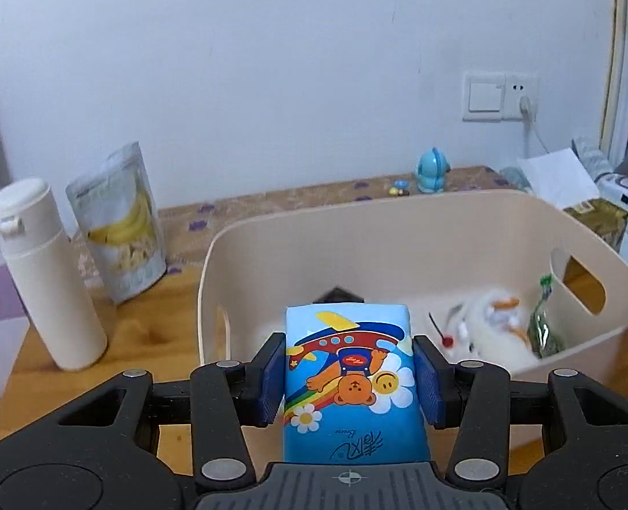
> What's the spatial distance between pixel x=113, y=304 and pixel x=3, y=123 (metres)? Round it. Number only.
0.38
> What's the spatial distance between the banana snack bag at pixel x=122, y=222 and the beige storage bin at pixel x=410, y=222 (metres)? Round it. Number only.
0.31
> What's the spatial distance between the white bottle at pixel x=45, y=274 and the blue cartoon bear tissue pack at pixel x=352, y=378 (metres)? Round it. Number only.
0.31
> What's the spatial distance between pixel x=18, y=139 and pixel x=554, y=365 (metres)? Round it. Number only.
0.74
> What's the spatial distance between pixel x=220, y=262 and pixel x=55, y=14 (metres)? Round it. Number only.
0.49
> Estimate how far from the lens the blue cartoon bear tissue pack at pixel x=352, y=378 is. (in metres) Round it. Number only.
0.13
